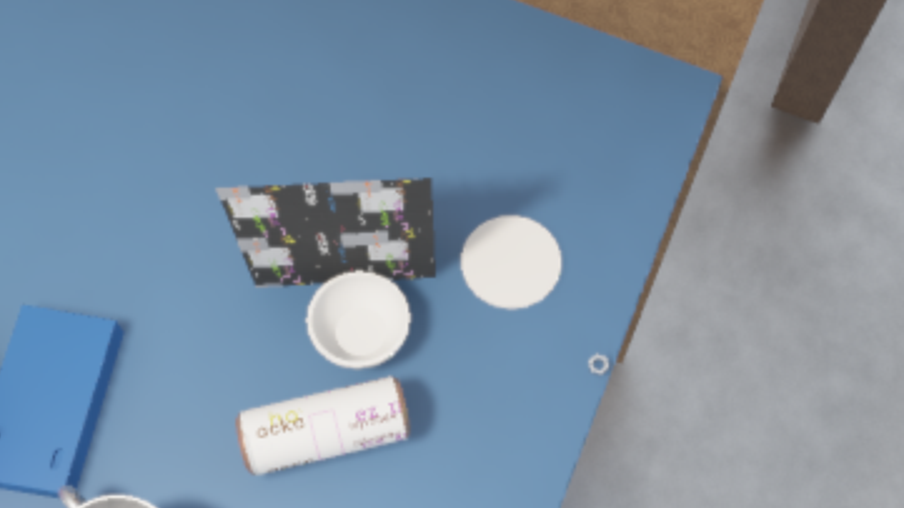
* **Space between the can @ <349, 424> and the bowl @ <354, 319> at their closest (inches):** 0.5
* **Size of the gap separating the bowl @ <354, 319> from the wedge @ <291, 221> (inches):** 0.3
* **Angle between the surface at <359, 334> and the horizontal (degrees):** 0
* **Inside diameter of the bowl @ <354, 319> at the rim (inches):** 3.0
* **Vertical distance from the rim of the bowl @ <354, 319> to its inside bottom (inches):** 1.3
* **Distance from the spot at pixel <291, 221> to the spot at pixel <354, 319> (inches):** 5.3
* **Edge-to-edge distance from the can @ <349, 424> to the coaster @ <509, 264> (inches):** 4.4
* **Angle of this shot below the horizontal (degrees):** 66
